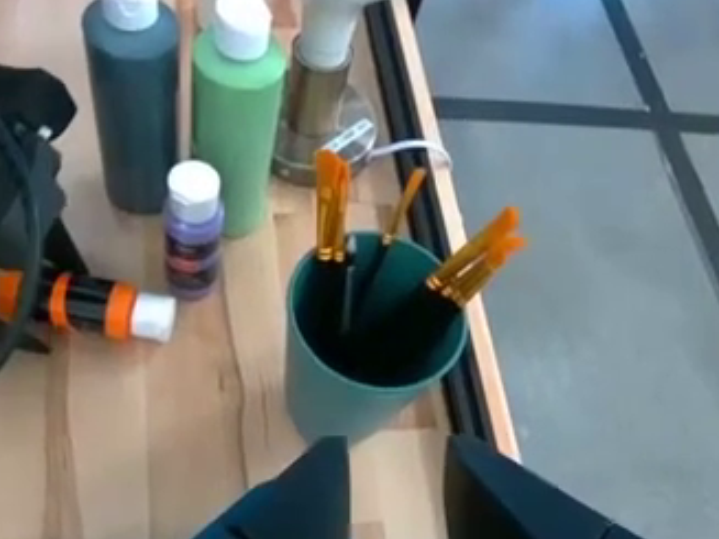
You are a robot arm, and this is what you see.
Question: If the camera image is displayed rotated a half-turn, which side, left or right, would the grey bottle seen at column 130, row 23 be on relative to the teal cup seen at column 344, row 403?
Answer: Right

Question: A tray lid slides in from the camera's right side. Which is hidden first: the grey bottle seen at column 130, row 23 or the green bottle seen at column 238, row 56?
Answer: The green bottle

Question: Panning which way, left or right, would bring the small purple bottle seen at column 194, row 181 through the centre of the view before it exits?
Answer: Left

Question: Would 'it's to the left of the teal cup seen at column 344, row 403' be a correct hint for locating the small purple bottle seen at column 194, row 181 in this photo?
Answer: Yes

